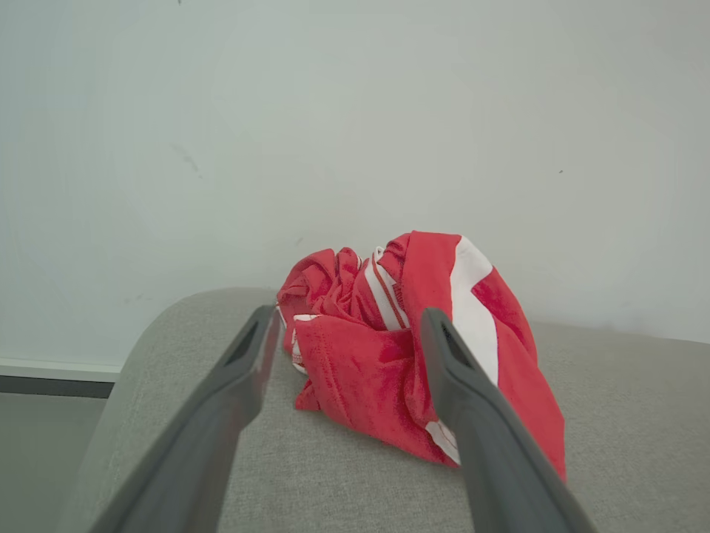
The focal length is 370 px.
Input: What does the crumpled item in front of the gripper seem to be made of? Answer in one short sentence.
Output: It seems to be made of soft fabric.
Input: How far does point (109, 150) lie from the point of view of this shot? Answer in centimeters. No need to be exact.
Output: 41 cm
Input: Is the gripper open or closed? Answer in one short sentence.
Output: The gripper is open.
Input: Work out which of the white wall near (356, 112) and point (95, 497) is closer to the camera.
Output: point (95, 497)
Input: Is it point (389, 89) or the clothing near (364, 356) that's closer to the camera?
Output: the clothing near (364, 356)
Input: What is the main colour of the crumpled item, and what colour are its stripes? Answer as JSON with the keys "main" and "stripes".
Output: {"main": "red", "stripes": "white"}
